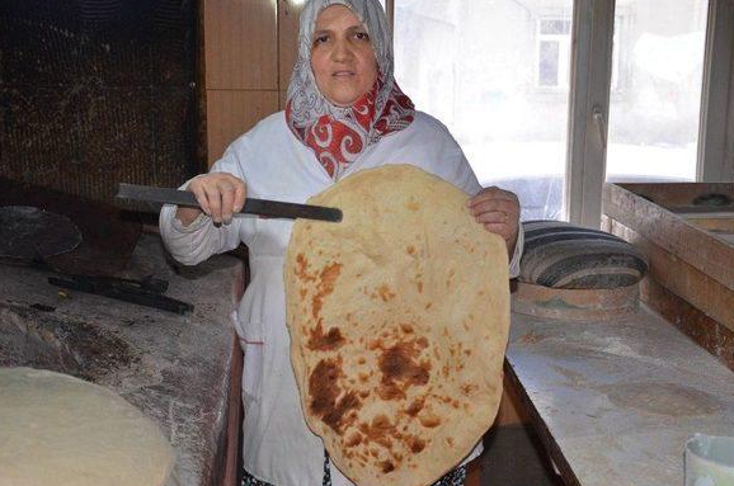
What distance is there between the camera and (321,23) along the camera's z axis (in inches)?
63.8

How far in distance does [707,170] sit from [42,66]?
283cm

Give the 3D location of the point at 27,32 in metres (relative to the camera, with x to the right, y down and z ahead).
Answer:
(-1.12, -0.69, 2.68)

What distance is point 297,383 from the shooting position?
1572 millimetres

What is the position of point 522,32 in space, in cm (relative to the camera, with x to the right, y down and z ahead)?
(68, -92, 356)

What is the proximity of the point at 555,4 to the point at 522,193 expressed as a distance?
841 millimetres

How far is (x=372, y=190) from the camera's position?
5.33 ft

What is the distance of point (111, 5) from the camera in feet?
9.52

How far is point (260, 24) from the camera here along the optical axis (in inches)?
130

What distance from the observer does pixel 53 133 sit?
285 centimetres

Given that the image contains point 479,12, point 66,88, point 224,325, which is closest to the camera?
point 224,325

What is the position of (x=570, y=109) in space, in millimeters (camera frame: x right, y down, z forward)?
(904, -592, 3634)

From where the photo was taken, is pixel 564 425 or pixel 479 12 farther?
pixel 479 12

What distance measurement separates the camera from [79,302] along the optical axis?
7.14 feet

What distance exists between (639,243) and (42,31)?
2.12 meters

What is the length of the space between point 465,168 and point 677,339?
98 cm

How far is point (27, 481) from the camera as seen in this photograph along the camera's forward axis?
3.58ft

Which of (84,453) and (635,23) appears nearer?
(84,453)

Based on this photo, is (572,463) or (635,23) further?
(635,23)

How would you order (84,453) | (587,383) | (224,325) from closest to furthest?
(84,453) < (587,383) < (224,325)

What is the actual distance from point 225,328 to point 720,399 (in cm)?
129

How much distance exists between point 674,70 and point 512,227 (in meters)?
2.41

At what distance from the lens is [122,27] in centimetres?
300
